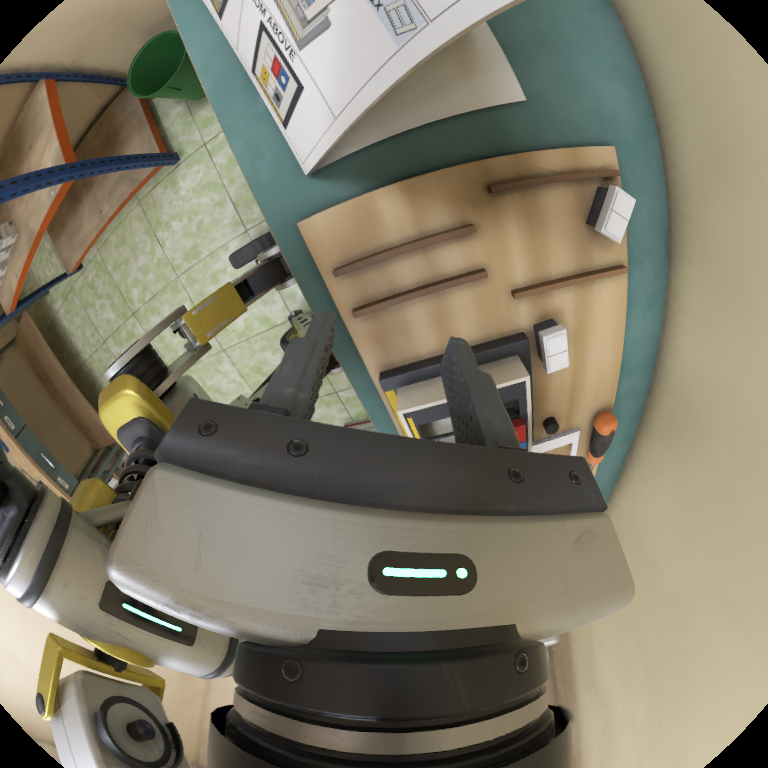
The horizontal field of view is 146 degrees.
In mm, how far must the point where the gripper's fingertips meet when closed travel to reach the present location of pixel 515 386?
148

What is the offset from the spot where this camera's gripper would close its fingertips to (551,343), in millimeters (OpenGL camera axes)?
(146, 14, -88)

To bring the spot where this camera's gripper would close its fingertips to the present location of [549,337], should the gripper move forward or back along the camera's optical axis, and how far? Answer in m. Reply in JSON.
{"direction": "forward", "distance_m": 0.087}

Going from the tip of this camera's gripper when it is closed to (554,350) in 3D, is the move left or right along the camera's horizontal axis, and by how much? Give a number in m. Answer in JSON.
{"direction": "right", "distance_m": 0.152}

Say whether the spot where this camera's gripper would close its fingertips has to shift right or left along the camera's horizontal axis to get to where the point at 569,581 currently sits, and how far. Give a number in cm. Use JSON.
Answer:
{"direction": "right", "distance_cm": 3.4}

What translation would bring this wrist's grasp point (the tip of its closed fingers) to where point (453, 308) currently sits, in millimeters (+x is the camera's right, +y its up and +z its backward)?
(58, 45, -106)

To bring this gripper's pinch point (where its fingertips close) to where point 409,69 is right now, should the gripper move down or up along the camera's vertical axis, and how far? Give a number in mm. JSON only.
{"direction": "up", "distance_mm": 83}

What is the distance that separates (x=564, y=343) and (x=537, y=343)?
0.03 metres

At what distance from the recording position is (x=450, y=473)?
0.06m

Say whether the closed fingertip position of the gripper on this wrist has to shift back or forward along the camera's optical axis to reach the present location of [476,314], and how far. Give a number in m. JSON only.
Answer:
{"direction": "forward", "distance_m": 0.109}

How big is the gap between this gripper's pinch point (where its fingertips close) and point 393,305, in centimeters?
11.7

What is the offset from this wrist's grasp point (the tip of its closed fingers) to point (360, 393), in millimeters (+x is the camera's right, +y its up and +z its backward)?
(-30, -32, -184)

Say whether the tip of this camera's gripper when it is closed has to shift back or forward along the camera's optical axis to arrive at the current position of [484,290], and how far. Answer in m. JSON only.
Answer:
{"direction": "forward", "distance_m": 0.094}

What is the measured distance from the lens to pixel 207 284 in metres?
1.05

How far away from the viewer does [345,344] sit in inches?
11.71

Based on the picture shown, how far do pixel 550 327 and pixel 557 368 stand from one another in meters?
0.04

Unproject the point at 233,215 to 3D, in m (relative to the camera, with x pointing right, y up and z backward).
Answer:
(-0.548, 0.613, -0.882)

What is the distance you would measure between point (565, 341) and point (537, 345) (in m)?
0.04

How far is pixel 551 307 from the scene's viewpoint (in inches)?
9.83

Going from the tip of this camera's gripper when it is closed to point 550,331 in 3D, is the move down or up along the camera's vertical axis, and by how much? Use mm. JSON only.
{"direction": "up", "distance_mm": 25}
